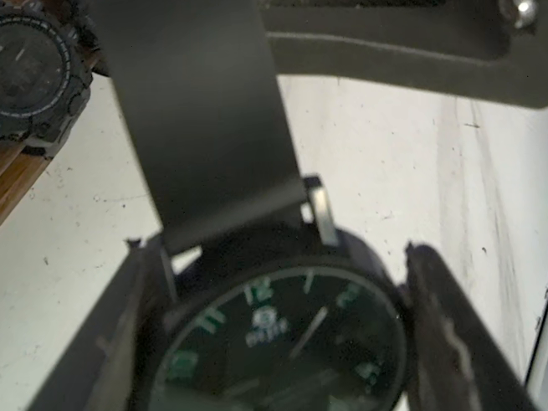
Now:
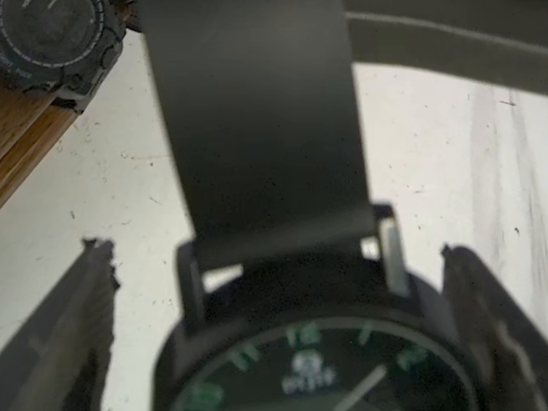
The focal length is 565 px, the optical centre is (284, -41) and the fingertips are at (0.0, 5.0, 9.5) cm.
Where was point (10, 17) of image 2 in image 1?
out of view
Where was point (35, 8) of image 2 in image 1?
[3, 61]
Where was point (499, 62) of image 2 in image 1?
[406, 68]
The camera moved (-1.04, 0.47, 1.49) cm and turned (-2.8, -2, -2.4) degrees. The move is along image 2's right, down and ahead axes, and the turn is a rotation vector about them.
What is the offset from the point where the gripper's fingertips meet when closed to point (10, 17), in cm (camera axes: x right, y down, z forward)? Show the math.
In image 1: out of view, so can't triangulate
Depth ≈ 20.4 cm
Right of the camera = (x - centre x) · depth / focal length = (10 - 284) · 20.4 / 565 = -9.9 cm
Down from the camera = (y - centre y) · depth / focal length = (17 - (-41)) · 20.4 / 565 = 2.1 cm
From the fingertips = (right, down, depth) - fingertips = (-9.9, 2.1, 20.4) - (0.0, 5.0, 9.5) = (-9.9, -2.9, 10.9) cm
Would closing now pinch that exact spot? no
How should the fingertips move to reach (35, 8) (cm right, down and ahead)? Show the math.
In image 1: (3, 61)
Lens distortion: small, but non-square pixels can throw off triangulation
Depth ≈ 21.1 cm
Right of the camera = (x - centre x) · depth / focal length = (35 - 284) · 21.1 / 565 = -9.3 cm
Down from the camera = (y - centre y) · depth / focal length = (8 - (-41)) · 21.1 / 565 = 1.8 cm
From the fingertips = (right, down, depth) - fingertips = (-9.3, 1.8, 21.1) - (0.0, 5.0, 9.5) = (-9.3, -3.2, 11.6) cm
Would closing now pinch that exact spot? no
